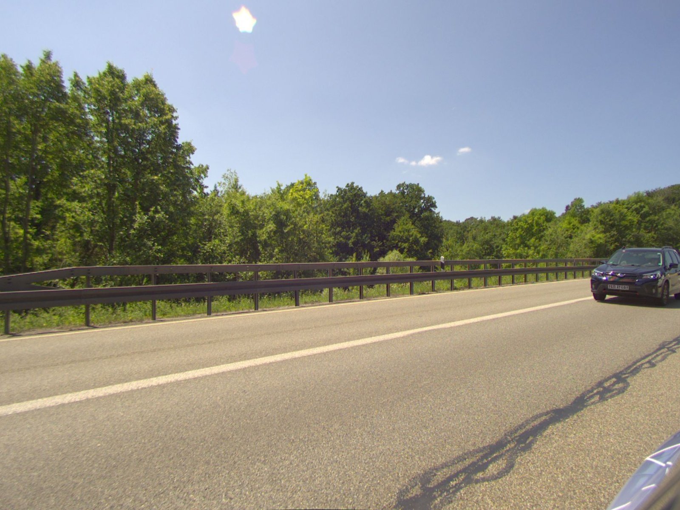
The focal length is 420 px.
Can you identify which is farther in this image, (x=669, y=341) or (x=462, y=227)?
(x=462, y=227)

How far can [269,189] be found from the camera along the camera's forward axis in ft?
67.5

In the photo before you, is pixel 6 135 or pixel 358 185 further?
pixel 358 185

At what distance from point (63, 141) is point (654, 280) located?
68.5 ft

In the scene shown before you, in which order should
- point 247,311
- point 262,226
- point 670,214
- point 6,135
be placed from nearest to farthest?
point 247,311 < point 6,135 < point 262,226 < point 670,214

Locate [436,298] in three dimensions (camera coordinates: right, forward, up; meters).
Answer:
(3.05, 13.58, -1.31)

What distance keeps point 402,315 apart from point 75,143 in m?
14.4

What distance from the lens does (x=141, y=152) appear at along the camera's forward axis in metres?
14.6

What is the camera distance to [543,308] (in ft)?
37.2

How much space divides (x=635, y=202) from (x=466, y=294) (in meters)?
56.1

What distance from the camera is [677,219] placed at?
7473cm

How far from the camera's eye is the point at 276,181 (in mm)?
21977

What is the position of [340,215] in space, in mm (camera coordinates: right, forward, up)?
(-60, 72773, 6617)

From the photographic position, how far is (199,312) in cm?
1066

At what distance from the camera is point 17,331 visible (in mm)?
7793

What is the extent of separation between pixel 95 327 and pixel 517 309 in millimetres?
9840

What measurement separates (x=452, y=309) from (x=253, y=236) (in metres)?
12.2

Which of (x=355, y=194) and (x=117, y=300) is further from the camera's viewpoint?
(x=355, y=194)

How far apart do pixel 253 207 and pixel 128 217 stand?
24.6ft

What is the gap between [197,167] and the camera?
17368mm

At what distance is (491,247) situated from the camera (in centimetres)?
6601

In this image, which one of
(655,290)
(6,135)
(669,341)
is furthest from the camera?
(6,135)

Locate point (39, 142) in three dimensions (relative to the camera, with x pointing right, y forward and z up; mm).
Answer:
(-12537, 16992, 4532)
